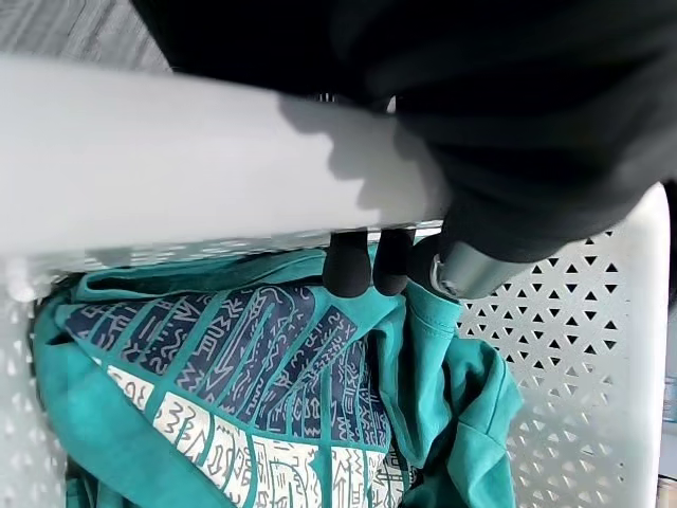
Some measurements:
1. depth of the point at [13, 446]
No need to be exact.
11 cm.
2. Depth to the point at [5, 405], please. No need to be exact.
11 cm.
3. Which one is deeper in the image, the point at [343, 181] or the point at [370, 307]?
The point at [370, 307].
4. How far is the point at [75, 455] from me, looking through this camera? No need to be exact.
13 cm.
